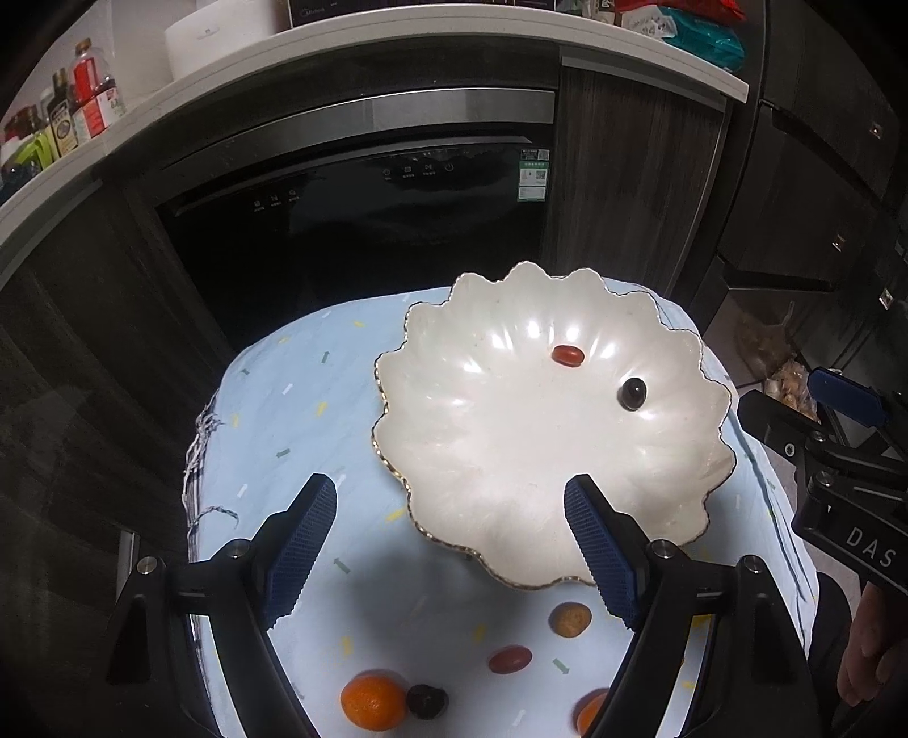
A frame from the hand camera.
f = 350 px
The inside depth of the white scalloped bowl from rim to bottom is 59 millimeters.
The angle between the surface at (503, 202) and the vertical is 1 degree.
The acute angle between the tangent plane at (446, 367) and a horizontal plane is 47 degrees.
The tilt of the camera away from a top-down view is 38 degrees.
